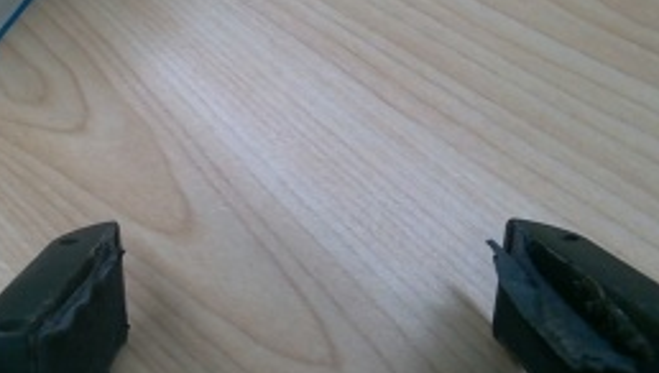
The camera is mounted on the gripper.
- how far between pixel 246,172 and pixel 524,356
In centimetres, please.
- 6.6 cm
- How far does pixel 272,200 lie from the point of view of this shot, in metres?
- 0.118 m
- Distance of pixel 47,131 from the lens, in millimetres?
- 121 mm
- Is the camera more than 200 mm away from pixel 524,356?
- Nope
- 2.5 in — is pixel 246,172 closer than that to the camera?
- Nope
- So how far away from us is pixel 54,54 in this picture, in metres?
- 0.133 m
